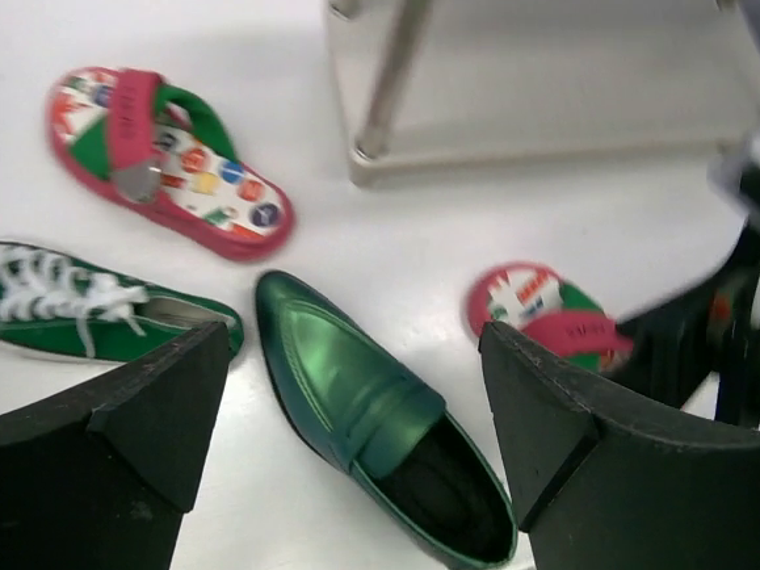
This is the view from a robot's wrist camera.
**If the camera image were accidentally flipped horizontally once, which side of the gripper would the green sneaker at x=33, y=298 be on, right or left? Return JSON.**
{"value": "right"}

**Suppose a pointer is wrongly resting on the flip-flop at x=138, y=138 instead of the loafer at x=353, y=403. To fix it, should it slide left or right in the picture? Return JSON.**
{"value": "right"}

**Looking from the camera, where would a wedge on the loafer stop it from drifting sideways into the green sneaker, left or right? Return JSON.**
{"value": "left"}

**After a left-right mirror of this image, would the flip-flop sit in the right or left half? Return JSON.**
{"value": "right"}

